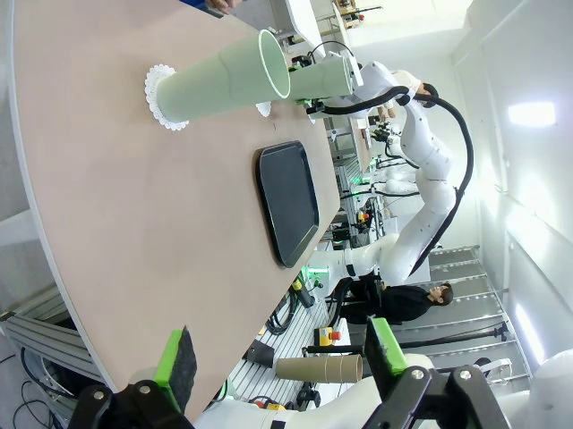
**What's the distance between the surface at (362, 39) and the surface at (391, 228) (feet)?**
8.3ft.

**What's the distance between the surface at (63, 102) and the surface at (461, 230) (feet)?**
20.2ft.

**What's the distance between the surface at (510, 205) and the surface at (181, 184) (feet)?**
15.0ft.

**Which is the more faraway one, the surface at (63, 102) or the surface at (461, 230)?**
The surface at (461, 230).

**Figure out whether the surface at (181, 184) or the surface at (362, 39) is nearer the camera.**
The surface at (181, 184).

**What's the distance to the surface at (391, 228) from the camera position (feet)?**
9.7ft.

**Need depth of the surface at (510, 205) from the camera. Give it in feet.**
12.2ft.

